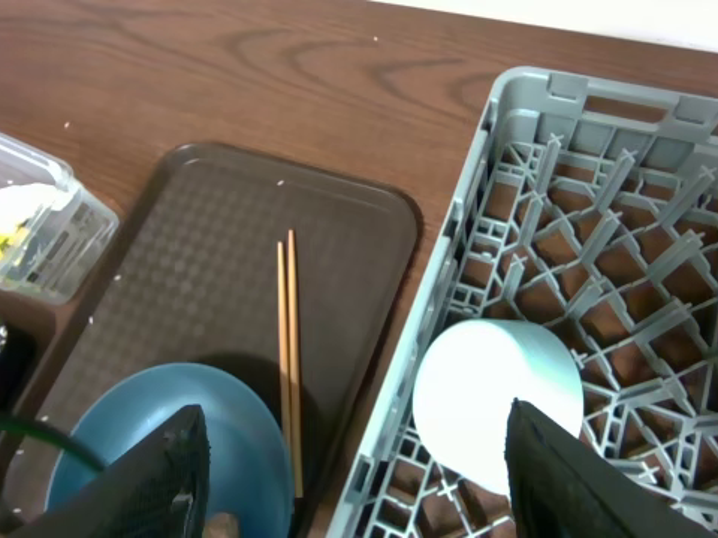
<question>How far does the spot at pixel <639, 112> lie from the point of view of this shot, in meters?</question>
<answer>Around 0.393 m</answer>
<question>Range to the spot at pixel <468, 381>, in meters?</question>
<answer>Around 0.314 m</answer>
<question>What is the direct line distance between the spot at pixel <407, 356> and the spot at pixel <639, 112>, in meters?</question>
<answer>Around 0.280 m</answer>
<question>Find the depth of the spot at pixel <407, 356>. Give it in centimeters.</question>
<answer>Around 32.5 cm</answer>
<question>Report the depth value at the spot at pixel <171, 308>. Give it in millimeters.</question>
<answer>Around 477 mm</answer>
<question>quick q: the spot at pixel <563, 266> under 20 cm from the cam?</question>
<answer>No</answer>
